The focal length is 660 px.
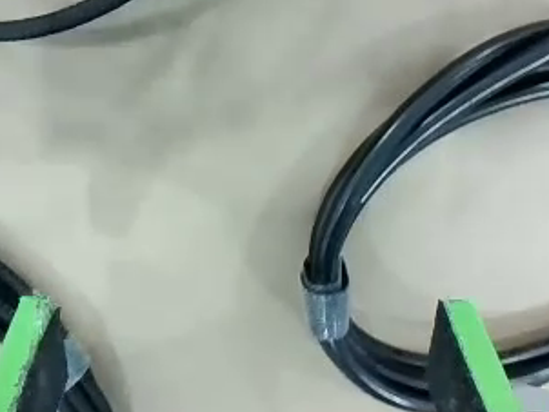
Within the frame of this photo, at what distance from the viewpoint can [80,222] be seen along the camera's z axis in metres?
0.168

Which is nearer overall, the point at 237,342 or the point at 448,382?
the point at 448,382

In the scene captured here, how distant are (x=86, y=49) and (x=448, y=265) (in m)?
0.115

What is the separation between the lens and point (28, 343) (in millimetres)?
118

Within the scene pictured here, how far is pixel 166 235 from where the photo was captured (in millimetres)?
172

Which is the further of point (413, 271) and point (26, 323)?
point (413, 271)

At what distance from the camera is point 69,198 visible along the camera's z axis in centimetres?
16.5

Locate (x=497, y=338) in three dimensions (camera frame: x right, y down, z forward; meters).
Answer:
(0.070, 0.042, 0.198)

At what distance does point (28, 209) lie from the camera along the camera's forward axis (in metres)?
0.165

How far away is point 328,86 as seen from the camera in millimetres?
162

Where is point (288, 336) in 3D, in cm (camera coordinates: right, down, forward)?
(0.4, 3.8, 18.8)

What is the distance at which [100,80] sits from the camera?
0.155m

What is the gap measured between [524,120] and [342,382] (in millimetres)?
93

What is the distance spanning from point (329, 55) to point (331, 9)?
11 millimetres

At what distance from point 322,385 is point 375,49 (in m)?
0.101

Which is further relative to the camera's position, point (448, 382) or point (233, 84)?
point (233, 84)

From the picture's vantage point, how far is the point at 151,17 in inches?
5.92
